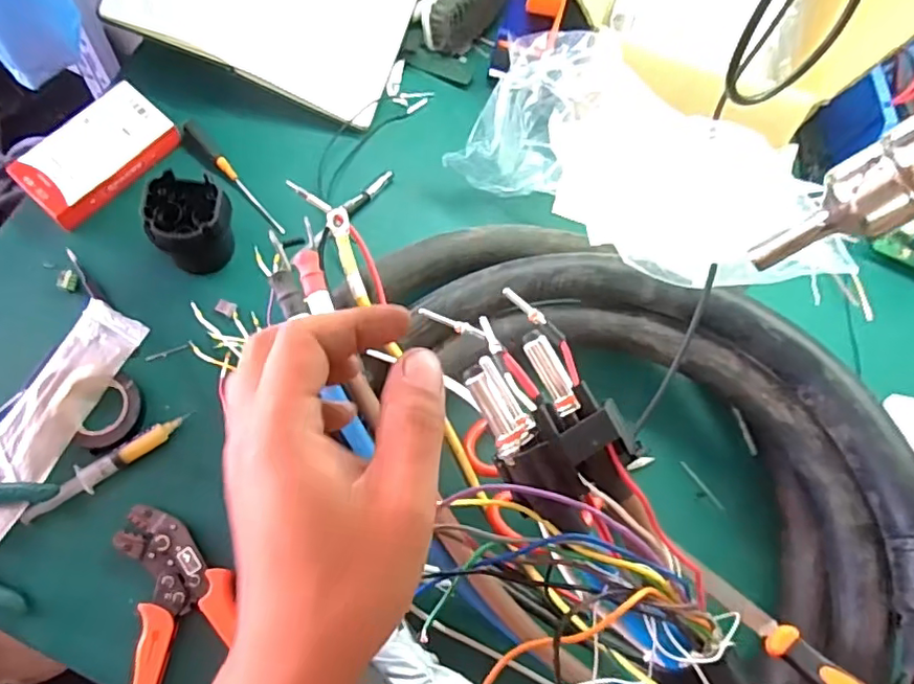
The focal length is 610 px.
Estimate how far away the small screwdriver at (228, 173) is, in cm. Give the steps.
Edges: (182, 126), (281, 235)
Physical span parallel to the image plane ≈ 14.6 cm
Span in pixels = √((281 - 182)² + (235 - 126)²) = 147 px
Depth = focal length · physical span / span in pixels = 610 · 14.6 / 147 = 60.6 cm
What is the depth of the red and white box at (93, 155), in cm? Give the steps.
Edges: (36, 204), (159, 109)
Physical span parallel to the image plane ≈ 14.9 cm
Span in pixels = √((159 - 36)² + (204 - 109)²) = 155 px
Depth = focal length · physical span / span in pixels = 610 · 14.9 / 155 = 58.6 cm
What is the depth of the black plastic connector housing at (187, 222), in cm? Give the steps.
Edges: (202, 175), (202, 275)
Physical span parallel to the image plane ≈ 9.0 cm
Span in pixels = 275 - 175 = 100 px
Depth = focal length · physical span / span in pixels = 610 · 9.0 / 100 = 54.9 cm
